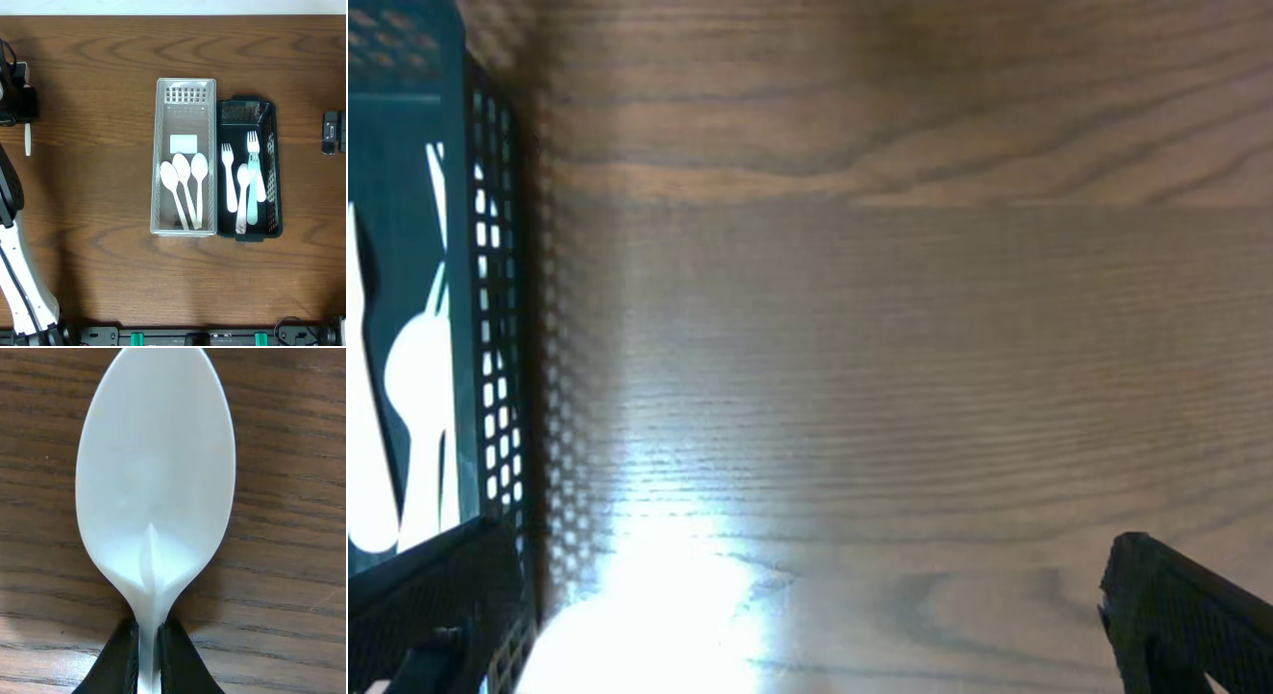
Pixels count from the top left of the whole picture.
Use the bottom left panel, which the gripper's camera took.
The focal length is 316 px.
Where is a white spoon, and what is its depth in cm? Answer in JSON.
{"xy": [153, 474], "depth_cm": 8.0}
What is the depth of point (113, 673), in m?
0.061
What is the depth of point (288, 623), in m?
0.097
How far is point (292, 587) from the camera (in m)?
0.094
